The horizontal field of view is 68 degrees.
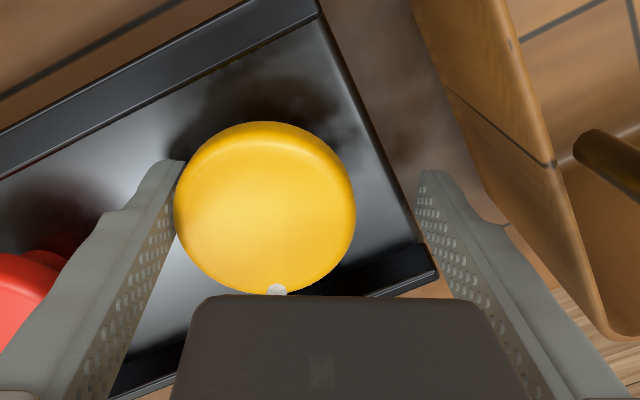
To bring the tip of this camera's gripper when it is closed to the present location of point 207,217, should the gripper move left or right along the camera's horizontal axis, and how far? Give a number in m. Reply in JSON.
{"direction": "left", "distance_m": 0.027}

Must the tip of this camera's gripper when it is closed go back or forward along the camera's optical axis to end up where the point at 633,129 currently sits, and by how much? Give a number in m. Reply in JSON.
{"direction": "forward", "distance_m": 0.020}

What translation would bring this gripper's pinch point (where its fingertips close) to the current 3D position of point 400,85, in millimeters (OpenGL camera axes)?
(36, 39, -14)

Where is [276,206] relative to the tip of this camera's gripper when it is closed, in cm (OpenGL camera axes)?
(-0.7, -0.7, 3.3)

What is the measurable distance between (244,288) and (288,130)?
0.168 ft

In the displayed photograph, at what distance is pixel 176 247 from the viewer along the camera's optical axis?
0.182 m

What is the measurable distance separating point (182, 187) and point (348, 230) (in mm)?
49

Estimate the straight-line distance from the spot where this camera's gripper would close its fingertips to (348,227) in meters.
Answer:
0.035

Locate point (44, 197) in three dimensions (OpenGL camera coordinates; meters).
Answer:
(-0.099, 0.001, -0.171)

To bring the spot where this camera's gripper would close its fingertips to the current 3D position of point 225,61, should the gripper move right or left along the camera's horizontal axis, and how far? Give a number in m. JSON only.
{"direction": "left", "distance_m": 0.021}

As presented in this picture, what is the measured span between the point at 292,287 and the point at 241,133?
5.1 centimetres

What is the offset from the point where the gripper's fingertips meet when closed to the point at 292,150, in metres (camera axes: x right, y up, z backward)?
(-0.002, 0.009, 0.040)

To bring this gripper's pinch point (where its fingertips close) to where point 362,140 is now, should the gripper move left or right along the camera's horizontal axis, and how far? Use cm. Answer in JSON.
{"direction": "right", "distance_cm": 2.0}

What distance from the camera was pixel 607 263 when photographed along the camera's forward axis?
14.5cm

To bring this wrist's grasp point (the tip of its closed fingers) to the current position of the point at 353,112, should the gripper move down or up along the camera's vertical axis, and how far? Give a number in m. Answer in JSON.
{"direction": "up", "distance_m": 0.025}

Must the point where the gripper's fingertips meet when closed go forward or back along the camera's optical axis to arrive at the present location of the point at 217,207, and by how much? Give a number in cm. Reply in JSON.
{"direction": "back", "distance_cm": 3.4}

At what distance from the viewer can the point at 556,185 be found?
4.03 inches

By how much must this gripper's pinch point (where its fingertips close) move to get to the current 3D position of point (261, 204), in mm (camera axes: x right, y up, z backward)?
(-11, -6, 34)

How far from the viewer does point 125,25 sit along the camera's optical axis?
0.558ft

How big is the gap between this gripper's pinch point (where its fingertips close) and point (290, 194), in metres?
0.035
